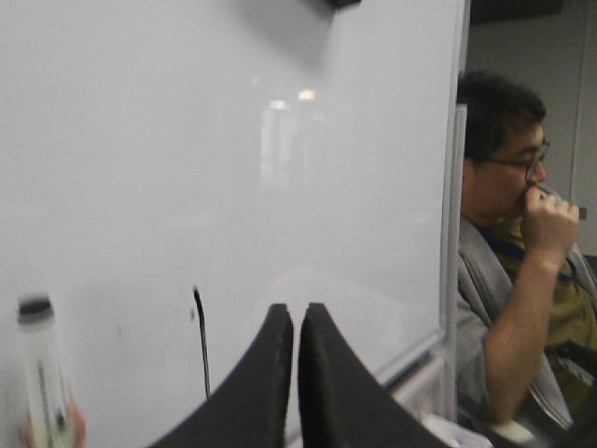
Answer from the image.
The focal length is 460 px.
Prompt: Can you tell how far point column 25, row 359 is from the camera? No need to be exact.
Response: 0.21 metres.

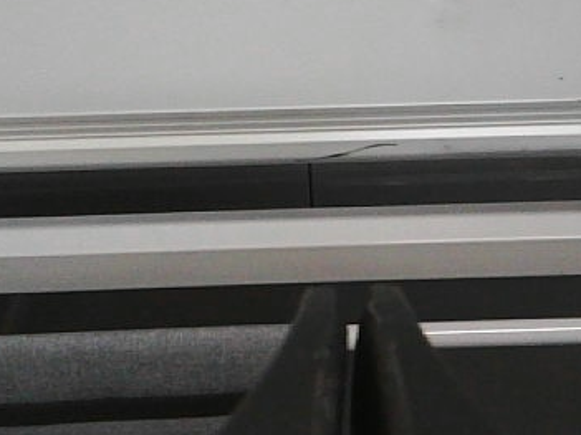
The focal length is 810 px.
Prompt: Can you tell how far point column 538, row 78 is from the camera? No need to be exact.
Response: 0.24 metres.

